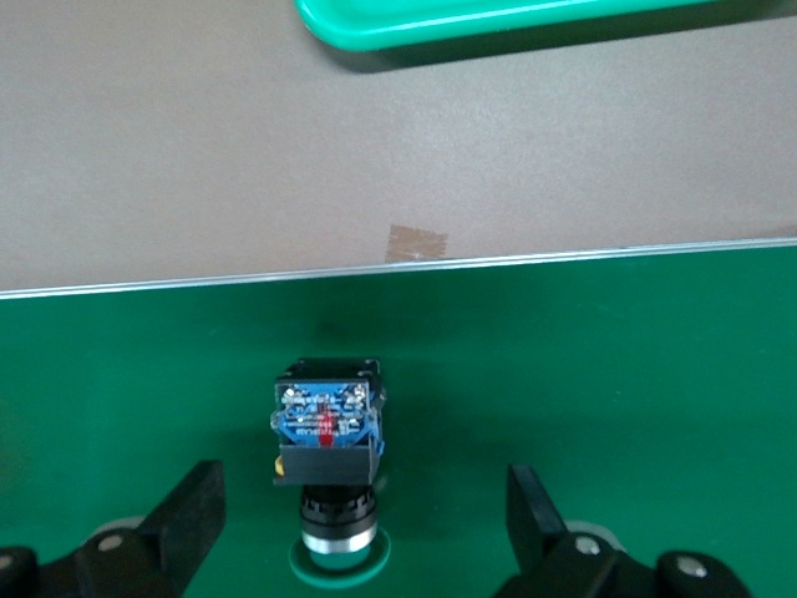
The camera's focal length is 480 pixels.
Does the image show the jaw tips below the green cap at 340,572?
No.
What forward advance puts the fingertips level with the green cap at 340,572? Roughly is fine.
About 1 centimeter.
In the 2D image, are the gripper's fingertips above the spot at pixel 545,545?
Yes.
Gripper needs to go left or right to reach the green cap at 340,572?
Left.
